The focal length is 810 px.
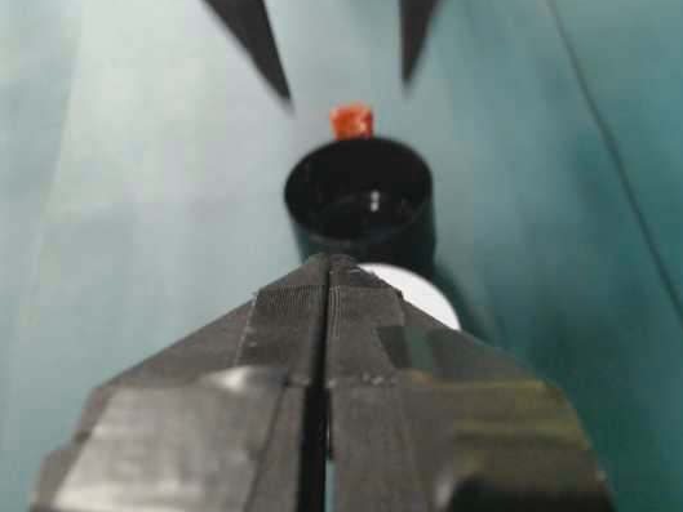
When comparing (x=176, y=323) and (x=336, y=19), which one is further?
(x=336, y=19)

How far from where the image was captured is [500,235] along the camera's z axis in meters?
0.436

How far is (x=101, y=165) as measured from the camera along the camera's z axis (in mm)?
523

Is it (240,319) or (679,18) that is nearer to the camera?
(240,319)

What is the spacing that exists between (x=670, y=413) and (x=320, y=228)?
0.621 feet

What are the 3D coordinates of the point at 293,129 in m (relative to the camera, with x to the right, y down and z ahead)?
(-0.030, -0.081, 0.520)

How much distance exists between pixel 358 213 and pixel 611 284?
135 mm

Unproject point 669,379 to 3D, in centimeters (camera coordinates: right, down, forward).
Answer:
(15.0, 5.7, 36.3)

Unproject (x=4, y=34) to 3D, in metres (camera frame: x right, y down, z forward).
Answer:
(-0.268, -0.177, 0.650)

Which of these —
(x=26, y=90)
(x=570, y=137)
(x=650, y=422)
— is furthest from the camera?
(x=26, y=90)

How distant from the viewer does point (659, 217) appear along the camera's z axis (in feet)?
1.406

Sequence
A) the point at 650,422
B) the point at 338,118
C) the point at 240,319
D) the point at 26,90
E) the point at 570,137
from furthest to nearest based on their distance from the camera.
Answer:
the point at 26,90
the point at 570,137
the point at 338,118
the point at 650,422
the point at 240,319

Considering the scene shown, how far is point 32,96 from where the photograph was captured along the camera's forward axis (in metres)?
0.587

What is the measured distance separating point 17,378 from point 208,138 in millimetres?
194

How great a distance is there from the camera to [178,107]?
55.3cm

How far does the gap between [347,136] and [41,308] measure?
0.636 feet

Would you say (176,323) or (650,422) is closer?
(650,422)

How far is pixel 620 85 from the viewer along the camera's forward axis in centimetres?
50.5

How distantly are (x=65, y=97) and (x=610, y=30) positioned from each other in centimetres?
38.2

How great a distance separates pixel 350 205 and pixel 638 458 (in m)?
0.189

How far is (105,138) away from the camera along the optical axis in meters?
0.542

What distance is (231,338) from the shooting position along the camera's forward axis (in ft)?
0.268

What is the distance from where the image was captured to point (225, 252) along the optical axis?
457mm
